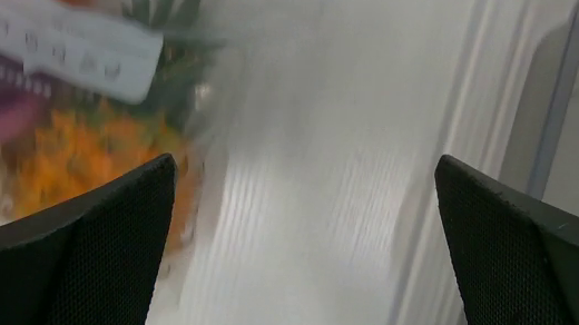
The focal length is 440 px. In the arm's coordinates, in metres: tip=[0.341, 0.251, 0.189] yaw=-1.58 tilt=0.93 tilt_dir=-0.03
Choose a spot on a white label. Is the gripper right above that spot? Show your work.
White label: at (50, 27)
Spot straight below the gripper: (299, 160)
Offset right in the picture ≈ -0.142 m
Offset up in the picture ≈ 0.078 m
Picture right, in the arm's axes = (cos(yaw), sin(yaw)) = (cos(-1.58), sin(-1.58)) = (-0.009, -1.000)
Picture up, in the arm's axes = (-sin(yaw), cos(yaw)) = (1.000, -0.009)
Move = offset right × picture right + offset up × picture up = -0.142 × (-0.009, -1.000) + 0.078 × (1.000, -0.009) = (0.079, 0.141) m
Target = tip + move = (0.341, 0.251) + (0.079, 0.141) = (0.420, 0.392) m
Distance to move = √(0.079² + 0.141²) = 0.162 m
Lined up (within 0.02 m)? 0.162 ≥ 0.02, so no
